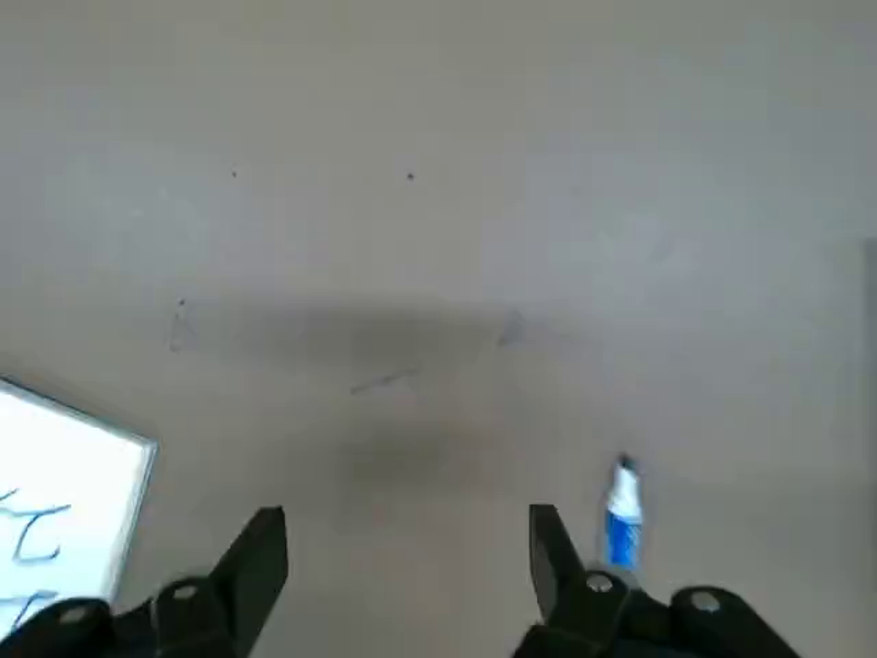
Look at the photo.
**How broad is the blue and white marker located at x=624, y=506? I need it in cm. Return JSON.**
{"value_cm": 1.9}

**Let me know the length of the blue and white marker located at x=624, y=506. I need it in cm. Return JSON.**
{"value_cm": 6.5}

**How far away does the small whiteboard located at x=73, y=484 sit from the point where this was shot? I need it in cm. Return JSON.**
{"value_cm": 33.7}

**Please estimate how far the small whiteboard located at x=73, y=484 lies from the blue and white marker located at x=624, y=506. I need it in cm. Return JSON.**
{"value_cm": 34.0}

